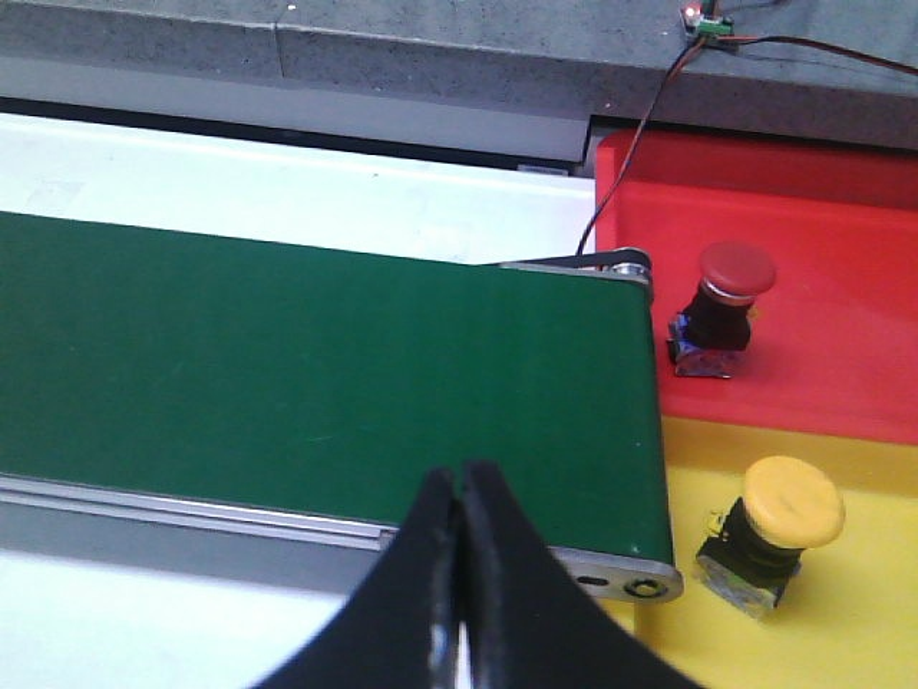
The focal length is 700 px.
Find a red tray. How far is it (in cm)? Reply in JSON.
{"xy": [829, 366], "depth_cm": 41.7}
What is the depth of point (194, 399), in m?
0.302
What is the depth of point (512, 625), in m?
0.071
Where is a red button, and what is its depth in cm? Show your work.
Location: (737, 269)
Edges: (702, 269), (775, 269)
Size in the image = 775 - 702 = 73 px
Actual size ≈ 3.6 cm
Depth = focal length · actual size / size in the image = 700 · 3.6 / 73 = 34.5 cm
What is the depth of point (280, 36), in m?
0.477
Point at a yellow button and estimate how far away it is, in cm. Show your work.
Location: (795, 508)
Edges: (743, 501), (841, 501)
Size in the image = 841 - 743 = 98 px
Actual size ≈ 3.6 cm
Depth = focal length · actual size / size in the image = 700 · 3.6 / 98 = 25.7 cm
